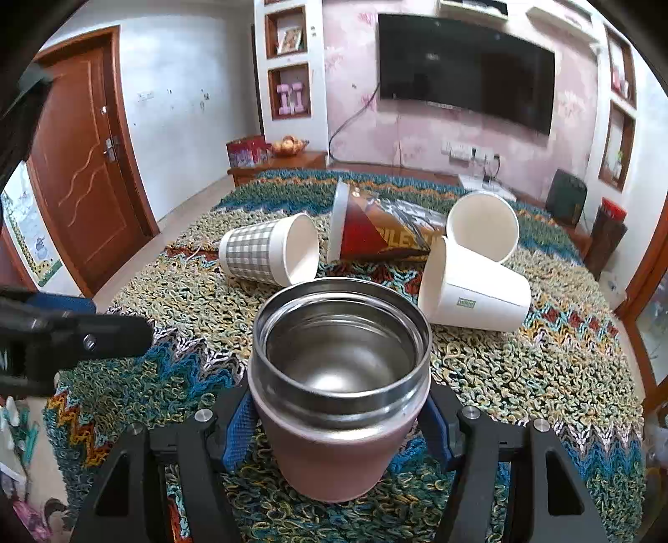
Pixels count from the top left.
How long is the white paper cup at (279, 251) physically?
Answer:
about 10.1 cm
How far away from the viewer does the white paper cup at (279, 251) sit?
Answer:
about 20.3 cm
